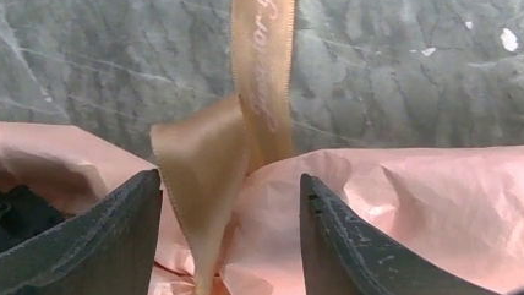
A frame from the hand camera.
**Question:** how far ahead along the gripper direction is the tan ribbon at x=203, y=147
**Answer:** 0.013 meters

